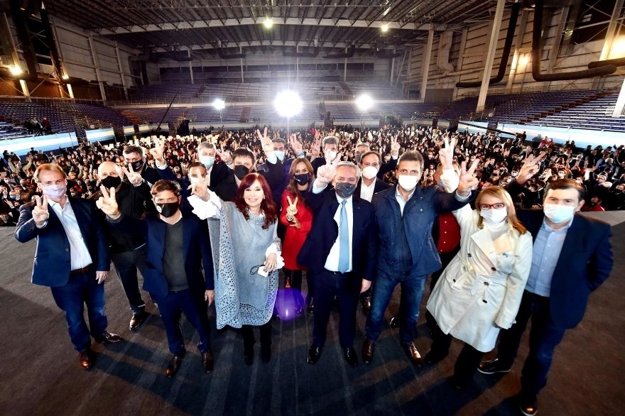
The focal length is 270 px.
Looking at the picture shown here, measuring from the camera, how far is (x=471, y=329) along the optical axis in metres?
2.25

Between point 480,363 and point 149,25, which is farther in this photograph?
point 149,25

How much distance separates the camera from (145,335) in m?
2.99

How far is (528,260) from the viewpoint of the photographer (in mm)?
1991

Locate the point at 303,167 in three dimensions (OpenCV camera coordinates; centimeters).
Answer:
(-10, -46, 299)

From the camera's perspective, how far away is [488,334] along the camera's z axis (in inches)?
86.5

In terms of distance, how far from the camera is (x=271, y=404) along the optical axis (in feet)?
7.47

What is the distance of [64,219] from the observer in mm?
2369

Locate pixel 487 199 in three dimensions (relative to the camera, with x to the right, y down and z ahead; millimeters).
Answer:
(1347, -68, 2045)

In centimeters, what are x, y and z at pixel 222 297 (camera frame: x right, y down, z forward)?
(-81, 81, 241)

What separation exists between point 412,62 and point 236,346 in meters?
39.7

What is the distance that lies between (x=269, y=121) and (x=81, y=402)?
27.6 meters

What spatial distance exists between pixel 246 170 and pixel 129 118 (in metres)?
30.2

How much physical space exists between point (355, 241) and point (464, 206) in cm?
97

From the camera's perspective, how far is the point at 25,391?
235cm

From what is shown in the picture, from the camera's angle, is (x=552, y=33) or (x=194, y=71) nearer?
(x=552, y=33)

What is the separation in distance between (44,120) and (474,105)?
1267 inches

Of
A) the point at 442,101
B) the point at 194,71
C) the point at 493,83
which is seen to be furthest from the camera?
the point at 194,71

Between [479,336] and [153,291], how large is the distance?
9.10 ft

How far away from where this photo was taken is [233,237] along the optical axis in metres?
2.34

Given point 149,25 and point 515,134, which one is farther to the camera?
point 149,25

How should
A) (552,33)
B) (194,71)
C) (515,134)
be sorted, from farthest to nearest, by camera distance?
(194,71) > (552,33) > (515,134)

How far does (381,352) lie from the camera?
2764 millimetres
